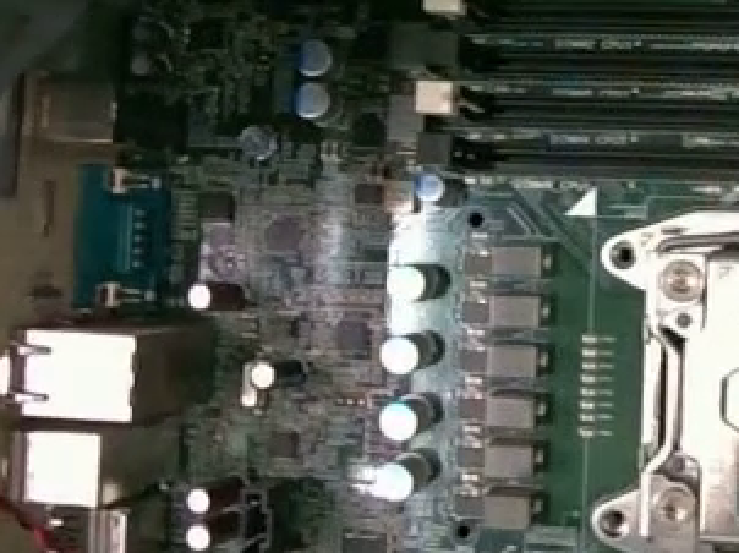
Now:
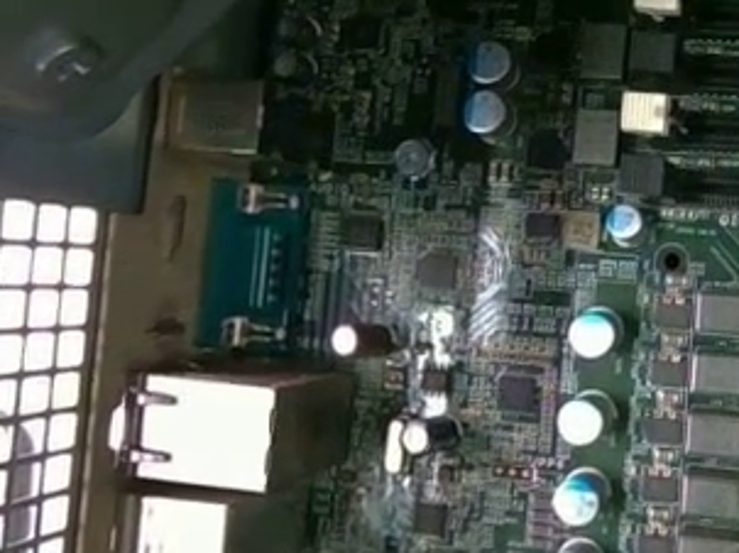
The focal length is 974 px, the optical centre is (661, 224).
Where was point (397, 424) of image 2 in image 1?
[249, 365]
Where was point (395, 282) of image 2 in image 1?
[245, 247]
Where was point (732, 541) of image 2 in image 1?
[530, 448]
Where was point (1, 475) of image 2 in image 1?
out of view
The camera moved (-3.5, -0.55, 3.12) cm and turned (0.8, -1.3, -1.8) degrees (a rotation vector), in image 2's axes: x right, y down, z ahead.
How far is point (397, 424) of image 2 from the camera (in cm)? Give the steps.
In image 1: (249, 365)
Lens distortion: small
With the camera's turn undone = (249, 365) rotated by (-0.8, 1.3, 1.8) degrees = (270, 365)
Disparity in x = 270 − 397 = -127 px
Pixels from centre = 270 − 661 = -391 px
Depth = (focal length × move right − pixels from centre × move ahead) / disparity = (974 × (-3.5) − (-391) × 3.12) / (-127) = (-3409 − (-1219.92)) / (-127) = -2189.08 / (-127) = 17.2 cm
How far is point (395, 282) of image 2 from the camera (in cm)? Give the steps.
In image 1: (245, 247)
Lens distortion: small
With the camera's turn undone = (245, 247) rotated by (-0.8, 1.3, 1.8) degrees = (270, 248)
Disparity in x = 270 − 395 = -125 px
Pixels from centre = 270 − 661 = -391 px
Depth = (focal length × move right − pixels from centre × move ahead) / disparity = (974 × (-3.5) − (-391) × 3.12) / (-125) = (-3409 − (-1219.92)) / (-125) = -2189.08 / (-125) = 17.5 cm
